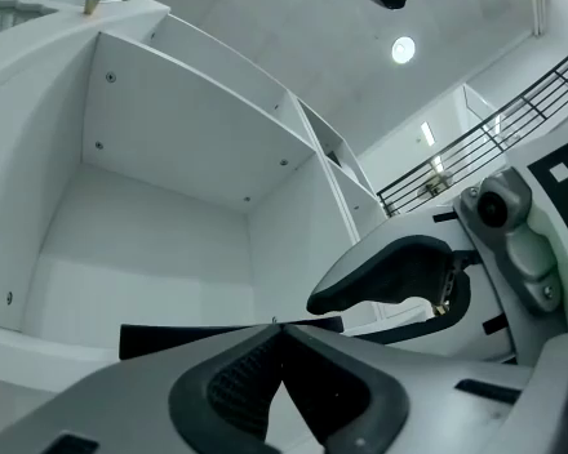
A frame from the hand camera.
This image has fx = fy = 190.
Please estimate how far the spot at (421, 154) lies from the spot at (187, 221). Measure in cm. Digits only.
473.5
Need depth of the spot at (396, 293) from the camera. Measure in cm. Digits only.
13.2
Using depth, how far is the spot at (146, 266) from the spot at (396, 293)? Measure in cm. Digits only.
34.7
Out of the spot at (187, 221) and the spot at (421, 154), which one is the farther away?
spot at (421, 154)
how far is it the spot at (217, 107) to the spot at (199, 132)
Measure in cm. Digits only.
5.3
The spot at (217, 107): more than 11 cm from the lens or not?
yes
